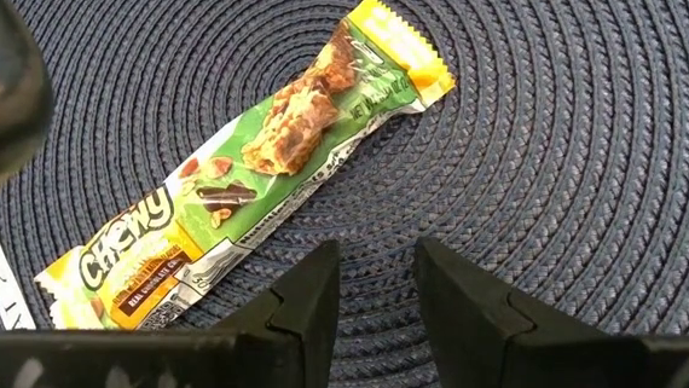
Operator: So how far is the spot at (291, 15) from the yellow-ended bar at pixel (245, 167) in inches?
Robot: Best guess: 2.4 in.
Operator: Is the separation between the spot at (41, 21) and the camera under 4.9 in? True or false?
Robot: false
Operator: what is distance of the yellow-ended bar at pixel (245, 167) to the camera
(in inches)
Robot: Estimated at 4.5 in.
Operator: Which is more close to camera, the spot at (196, 250) or the spot at (30, 226)?
Robot: The spot at (196, 250) sits closer.
